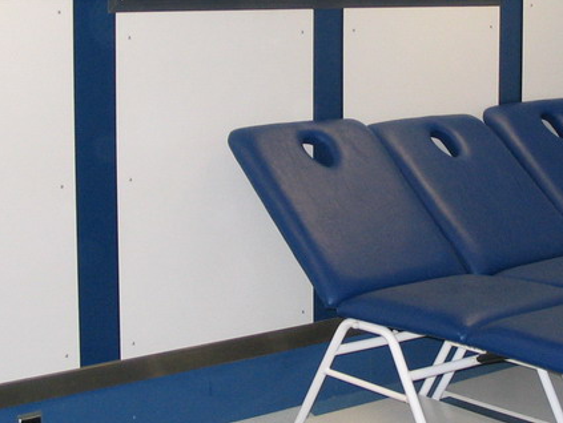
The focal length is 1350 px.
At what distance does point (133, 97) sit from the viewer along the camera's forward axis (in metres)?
4.73

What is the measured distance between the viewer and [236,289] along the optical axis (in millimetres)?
5042

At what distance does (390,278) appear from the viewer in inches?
178

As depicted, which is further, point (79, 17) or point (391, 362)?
point (391, 362)

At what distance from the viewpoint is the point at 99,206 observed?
15.4 feet

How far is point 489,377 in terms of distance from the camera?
5026 mm

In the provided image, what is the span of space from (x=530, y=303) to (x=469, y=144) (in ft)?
3.65

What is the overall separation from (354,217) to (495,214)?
649mm

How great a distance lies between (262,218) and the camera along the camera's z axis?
5.07 meters

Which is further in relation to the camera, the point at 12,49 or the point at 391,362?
the point at 391,362

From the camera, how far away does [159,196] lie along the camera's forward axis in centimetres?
482

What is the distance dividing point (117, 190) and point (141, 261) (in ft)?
0.89

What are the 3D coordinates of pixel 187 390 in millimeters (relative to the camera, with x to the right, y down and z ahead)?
(-342, 651, 4996)

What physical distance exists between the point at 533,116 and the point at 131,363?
6.46ft

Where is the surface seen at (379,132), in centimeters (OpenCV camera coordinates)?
(37, -30, 505)

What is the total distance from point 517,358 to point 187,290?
1.49m

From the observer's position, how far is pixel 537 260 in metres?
4.95

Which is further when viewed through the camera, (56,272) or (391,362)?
(391,362)

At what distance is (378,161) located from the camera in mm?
4879

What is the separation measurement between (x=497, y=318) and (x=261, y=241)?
1.27m

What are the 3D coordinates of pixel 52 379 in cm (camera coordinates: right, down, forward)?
(-77, 57, 467)
